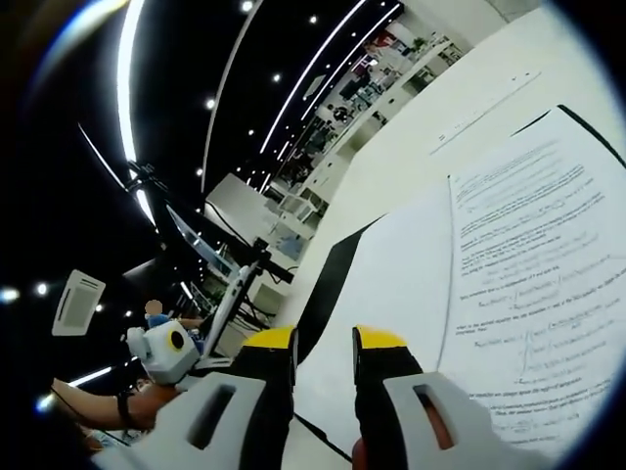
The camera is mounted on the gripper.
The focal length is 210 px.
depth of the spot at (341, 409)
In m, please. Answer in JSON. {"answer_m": 0.141}
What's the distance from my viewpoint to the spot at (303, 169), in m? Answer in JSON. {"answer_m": 4.904}
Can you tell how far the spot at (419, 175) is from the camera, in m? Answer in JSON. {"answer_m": 0.298}
